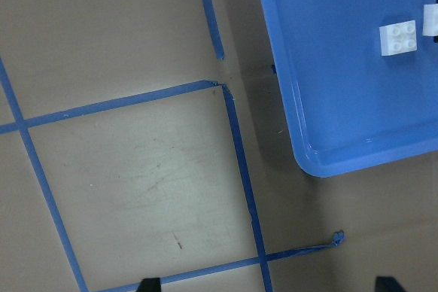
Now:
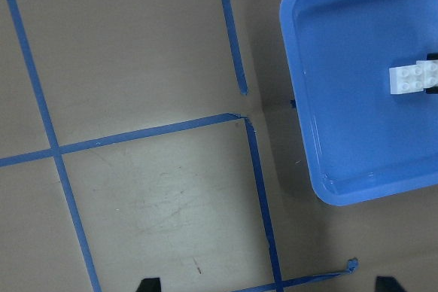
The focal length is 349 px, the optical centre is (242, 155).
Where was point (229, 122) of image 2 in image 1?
[206, 90]
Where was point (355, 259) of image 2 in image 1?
[341, 231]
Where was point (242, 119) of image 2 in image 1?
[220, 86]
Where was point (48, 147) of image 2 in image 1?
[12, 120]
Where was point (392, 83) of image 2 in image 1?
[383, 43]
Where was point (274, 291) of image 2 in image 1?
[258, 265]
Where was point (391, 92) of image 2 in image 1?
[382, 52]
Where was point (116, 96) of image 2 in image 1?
[81, 64]
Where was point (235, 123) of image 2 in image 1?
[213, 91]
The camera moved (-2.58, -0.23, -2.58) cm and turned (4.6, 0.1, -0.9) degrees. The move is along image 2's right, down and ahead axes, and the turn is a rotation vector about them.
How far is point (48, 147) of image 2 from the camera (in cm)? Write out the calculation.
Same point in image 1: (12, 120)
Lens distortion: small
With the camera's turn undone = (12, 120) rotated by (-4.6, -0.1, 0.9) degrees = (13, 145)
Shift in x = 13 - 48 = -35 px
Pixels from centre = 13 - 242 = -229 px
Depth = (focal length * move right - pixels from centre * move ahead) / shift = (349 * (-2.58) - (-229) * (-2.58)) / (-35) = (-900.42 - 590.82) / (-35) = -1491.24 / (-35) = 42.6 cm
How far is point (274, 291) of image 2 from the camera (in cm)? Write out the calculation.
Same point in image 1: (258, 265)
Lens distortion: small
With the camera's turn undone = (258, 265) rotated by (-4.6, -0.1, 0.9) degrees = (256, 297)
Shift in x = 256 - 274 = -18 px
Pixels from centre = 256 - 242 = 14 px
Depth = (focal length * move right - pixels from centre * move ahead) / shift = (349 * (-2.58) - 14 * (-2.58)) / (-18) = (-900.42 - (-36.12)) / (-18) = -864.3 / (-18) = 48.0 cm
